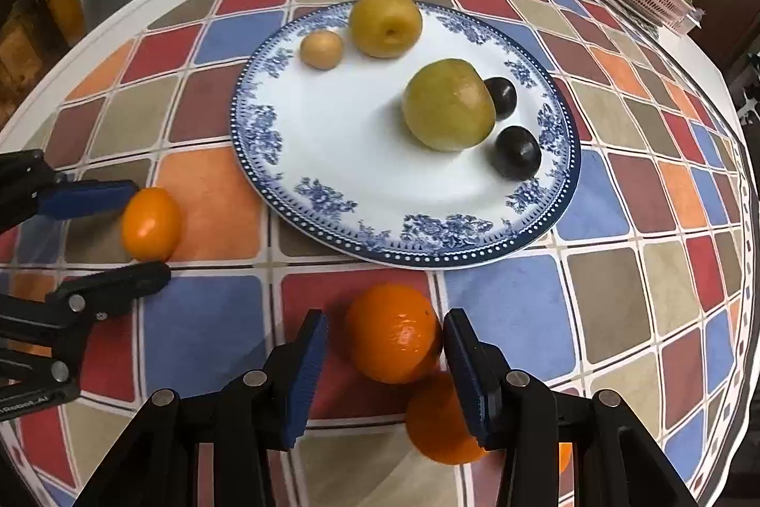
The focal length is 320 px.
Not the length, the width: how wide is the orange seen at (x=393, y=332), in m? About 0.034 metres.
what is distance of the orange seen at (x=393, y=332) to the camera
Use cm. About 10.4 centimetres.
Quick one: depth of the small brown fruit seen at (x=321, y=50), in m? About 0.171 metres.
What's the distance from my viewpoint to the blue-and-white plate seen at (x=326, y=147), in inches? About 6.5 inches.
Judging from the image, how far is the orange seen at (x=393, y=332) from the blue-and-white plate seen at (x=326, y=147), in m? About 0.105 metres.
